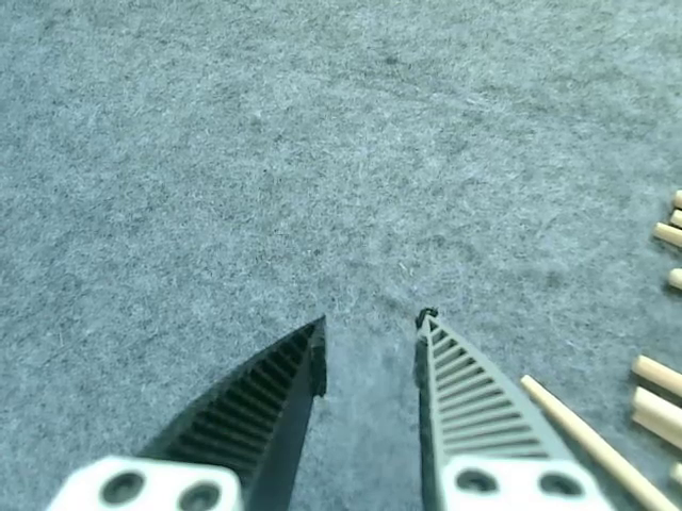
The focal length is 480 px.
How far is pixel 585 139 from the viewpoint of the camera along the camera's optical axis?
6.63 inches

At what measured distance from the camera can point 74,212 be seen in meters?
0.215

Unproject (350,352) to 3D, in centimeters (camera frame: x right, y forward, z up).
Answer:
(0.3, 16.4, -3.4)

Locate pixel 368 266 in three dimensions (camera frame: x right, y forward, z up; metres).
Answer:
(0.010, 0.172, -0.005)

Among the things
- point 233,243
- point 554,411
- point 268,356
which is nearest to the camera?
point 268,356

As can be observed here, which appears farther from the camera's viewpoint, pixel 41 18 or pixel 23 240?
pixel 41 18

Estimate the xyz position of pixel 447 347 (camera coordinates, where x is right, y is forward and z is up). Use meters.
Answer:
(0.027, 0.121, -0.024)

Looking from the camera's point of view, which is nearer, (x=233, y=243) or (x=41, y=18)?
(x=233, y=243)

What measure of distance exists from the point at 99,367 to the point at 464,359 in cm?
14.2

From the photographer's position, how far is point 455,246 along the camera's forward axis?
0.547 ft

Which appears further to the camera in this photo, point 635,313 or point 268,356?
point 635,313

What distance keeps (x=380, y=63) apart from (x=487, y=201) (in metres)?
0.078

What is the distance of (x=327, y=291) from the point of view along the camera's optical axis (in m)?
0.173

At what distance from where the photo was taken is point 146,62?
0.237 meters

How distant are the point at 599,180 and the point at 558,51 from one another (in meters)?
0.056

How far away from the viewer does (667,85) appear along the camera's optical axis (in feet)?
0.551

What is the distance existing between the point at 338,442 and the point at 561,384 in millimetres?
71

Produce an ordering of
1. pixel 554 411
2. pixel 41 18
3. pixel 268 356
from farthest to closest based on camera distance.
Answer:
pixel 41 18, pixel 554 411, pixel 268 356

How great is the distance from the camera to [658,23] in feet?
0.581

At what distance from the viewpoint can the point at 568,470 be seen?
0.249 ft

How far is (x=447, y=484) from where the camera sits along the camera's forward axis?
7.5 cm

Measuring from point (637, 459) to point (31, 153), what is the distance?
0.275 meters

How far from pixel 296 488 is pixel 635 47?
0.195m
